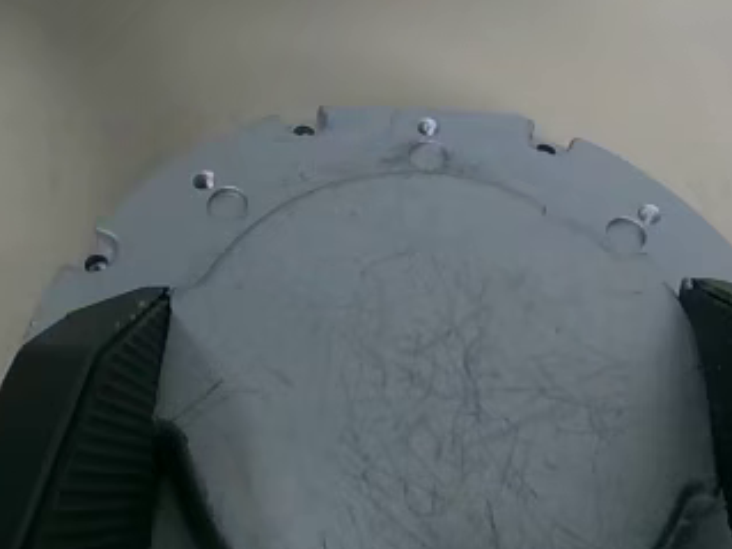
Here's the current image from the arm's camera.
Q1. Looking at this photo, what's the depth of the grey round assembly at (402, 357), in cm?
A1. Close to 9.5 centimeters.

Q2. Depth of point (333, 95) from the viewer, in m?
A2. About 0.147 meters.

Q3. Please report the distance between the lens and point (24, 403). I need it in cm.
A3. Roughly 7.0 centimeters from the viewpoint.

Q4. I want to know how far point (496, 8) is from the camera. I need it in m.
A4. Approximately 0.159 meters.

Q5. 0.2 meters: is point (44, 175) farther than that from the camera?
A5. no

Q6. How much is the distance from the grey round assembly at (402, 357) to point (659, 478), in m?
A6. About 0.028 meters apart.

